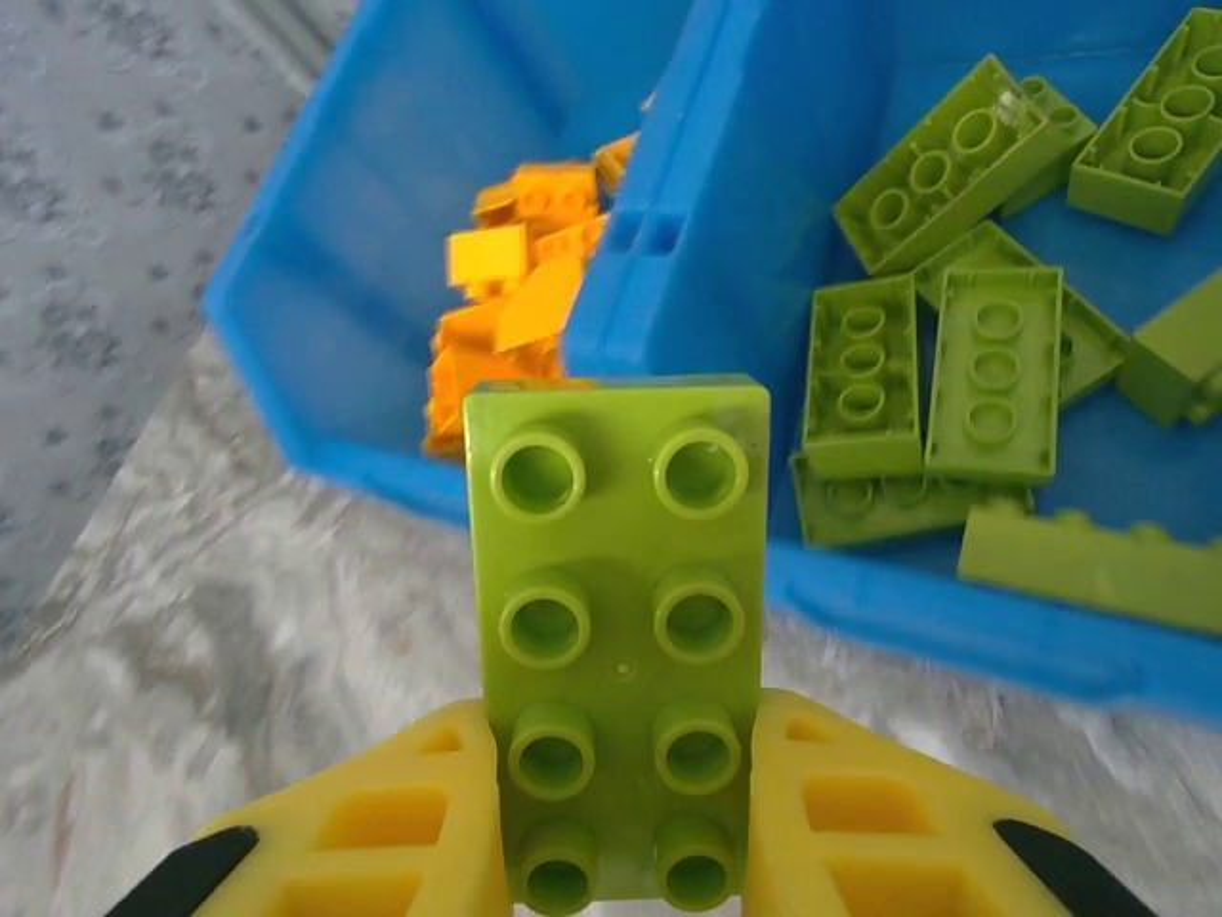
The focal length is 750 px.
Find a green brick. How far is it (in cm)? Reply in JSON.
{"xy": [621, 491], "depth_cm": 7.8}
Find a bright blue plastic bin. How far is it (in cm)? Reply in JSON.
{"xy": [783, 100], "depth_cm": 20.8}
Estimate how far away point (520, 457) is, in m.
0.077
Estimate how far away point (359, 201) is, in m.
0.274
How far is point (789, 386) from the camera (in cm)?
23.9
